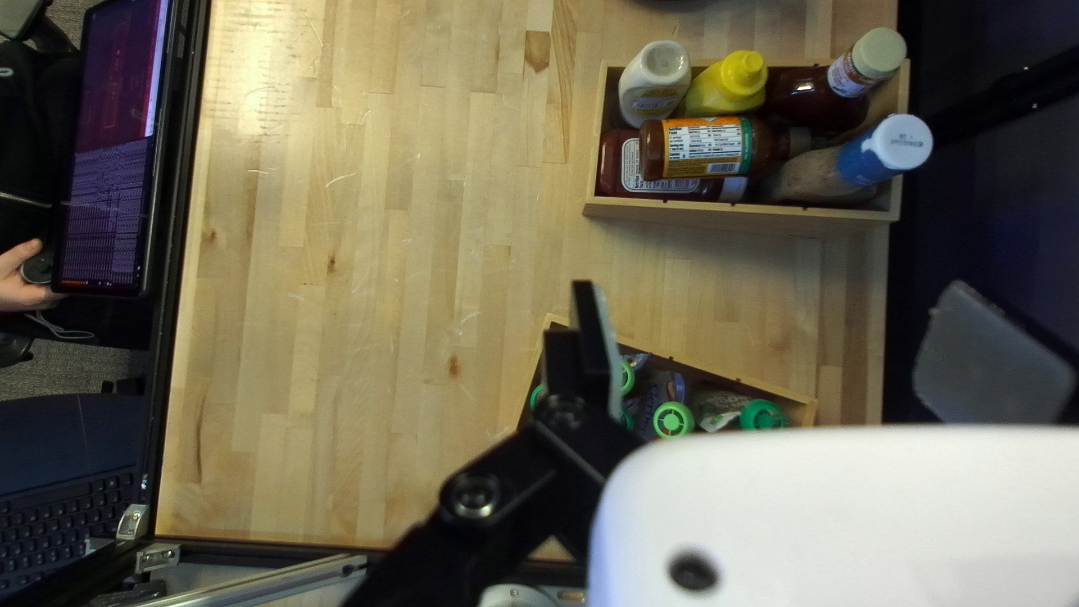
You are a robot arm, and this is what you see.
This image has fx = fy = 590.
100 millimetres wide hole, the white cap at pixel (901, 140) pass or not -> Yes.
